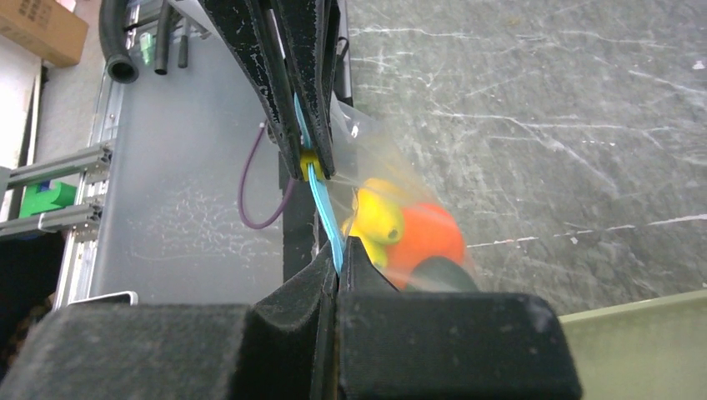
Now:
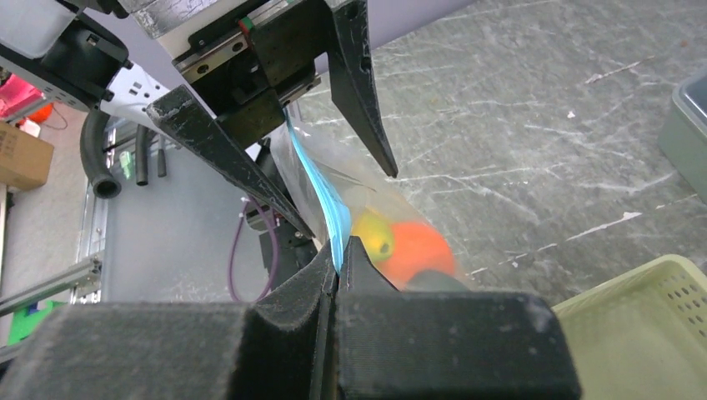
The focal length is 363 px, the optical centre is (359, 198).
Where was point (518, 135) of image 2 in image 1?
[616, 82]
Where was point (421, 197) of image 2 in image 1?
[474, 139]
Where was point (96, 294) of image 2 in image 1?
[104, 184]
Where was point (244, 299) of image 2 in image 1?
[254, 221]
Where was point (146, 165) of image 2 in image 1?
[167, 52]
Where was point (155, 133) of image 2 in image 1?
[181, 17]
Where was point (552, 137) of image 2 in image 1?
[663, 91]
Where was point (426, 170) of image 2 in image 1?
[487, 108]
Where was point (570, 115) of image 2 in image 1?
[698, 66]
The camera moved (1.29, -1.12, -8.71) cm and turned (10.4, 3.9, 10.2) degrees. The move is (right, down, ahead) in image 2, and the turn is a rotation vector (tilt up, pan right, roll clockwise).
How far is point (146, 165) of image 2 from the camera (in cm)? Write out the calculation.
In image 1: (167, 52)
Lens distortion: small
Corrected for the turn = (167, 52) rotated by (-10.4, -3.9, -10.2) degrees = (127, 157)
Shift in x = 127 - 146 = -19 px
Pixels from centre = 127 - 359 = -232 px
Depth = (focal length · move right - pixels from centre · move ahead) / shift = (363 · 1.29 - (-232) · (-8.71)) / (-19) = (468.27 - 2020.72) / (-19) = -1552.45 / (-19) = 81.7 cm
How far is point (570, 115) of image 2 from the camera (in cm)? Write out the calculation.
In image 1: (698, 66)
Lens distortion: small
Corrected for the turn = (698, 66) rotated by (-10.4, -3.9, -10.2) degrees = (618, 93)
Shift in x = 618 - 570 = 48 px
Pixels from centre = 618 - 359 = 259 px
Depth = (focal length · move right - pixels from centre · move ahead) / shift = (363 · 1.29 - 259 · (-8.71)) / 48 = (468.27 - (-2255.89)) / 48 = 2724.16 / 48 = 56.8 cm
